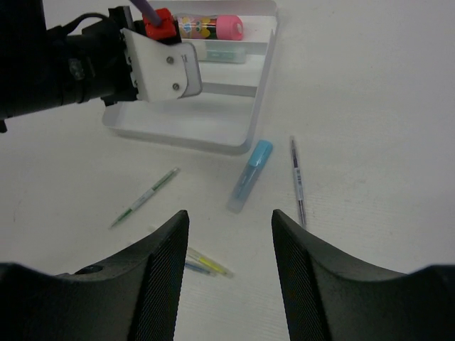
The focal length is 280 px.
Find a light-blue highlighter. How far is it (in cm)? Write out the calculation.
Location: (249, 174)
Opposite edges: (232, 210), (267, 141)
Apparent span = √((267 − 232)² + (210 − 141)²) = 77 px
Real span ≈ 11.8 cm
Depth = focal length × real span ÷ apparent span = 280 × 11.8 ÷ 77 = 42.9 cm
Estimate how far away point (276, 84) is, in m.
0.459
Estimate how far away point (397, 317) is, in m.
0.043
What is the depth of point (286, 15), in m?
0.487
